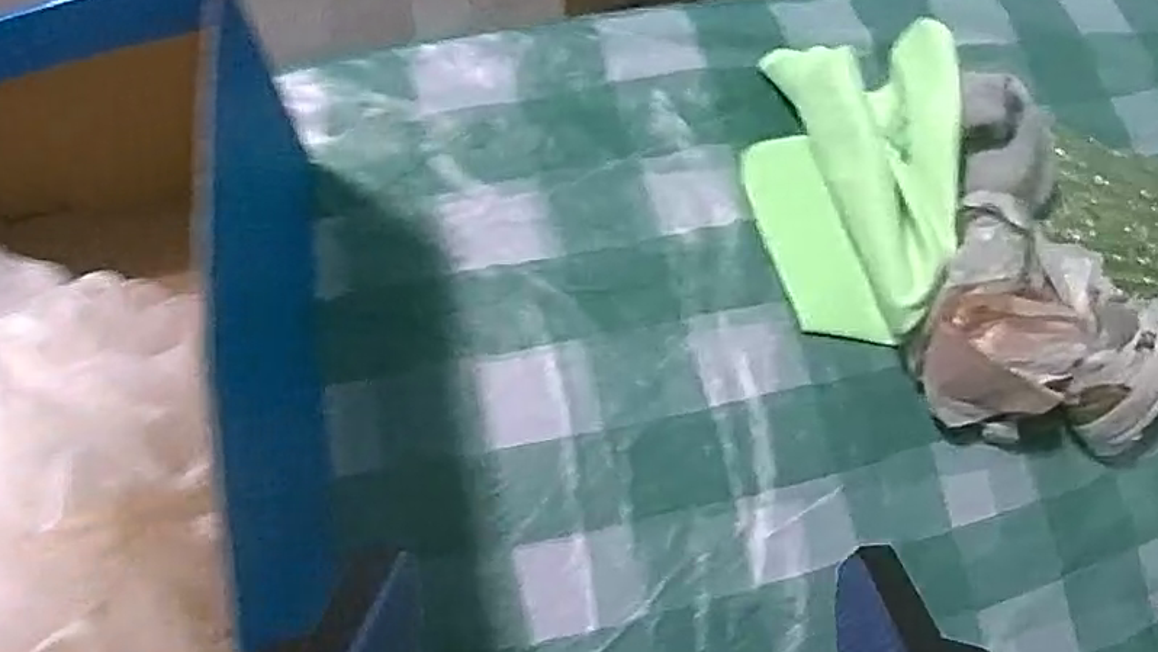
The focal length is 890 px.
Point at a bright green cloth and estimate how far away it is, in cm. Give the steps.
Pixel: (856, 199)
Opposite edges: (851, 48), (851, 337)
Apparent size = 337 - 48 = 289 px
True size: about 9.7 cm
Distance from the camera = focal length * true size / apparent size = 890 * 9.7 / 289 = 29.9 cm
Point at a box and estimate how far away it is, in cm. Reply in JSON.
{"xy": [106, 127], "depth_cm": 23.8}
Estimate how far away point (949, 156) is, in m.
0.273
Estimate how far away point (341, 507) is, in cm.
26.7
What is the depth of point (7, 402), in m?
0.137
